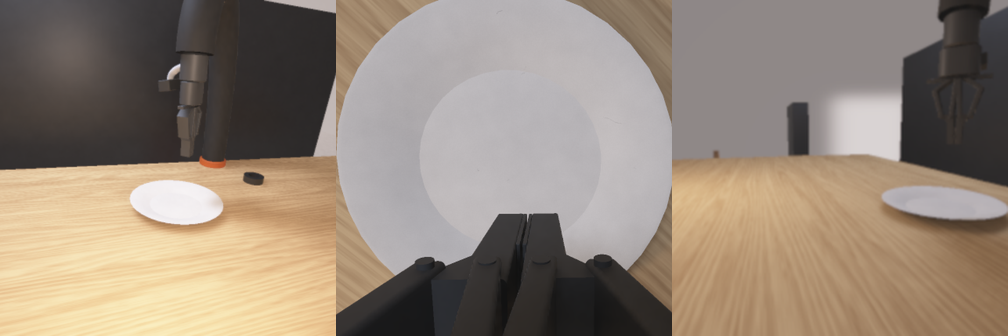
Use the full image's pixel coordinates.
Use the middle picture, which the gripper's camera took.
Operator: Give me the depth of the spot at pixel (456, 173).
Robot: 0.264 m
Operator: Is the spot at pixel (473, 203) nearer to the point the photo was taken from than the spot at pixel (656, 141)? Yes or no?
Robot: No
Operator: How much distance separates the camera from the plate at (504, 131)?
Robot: 0.254 m
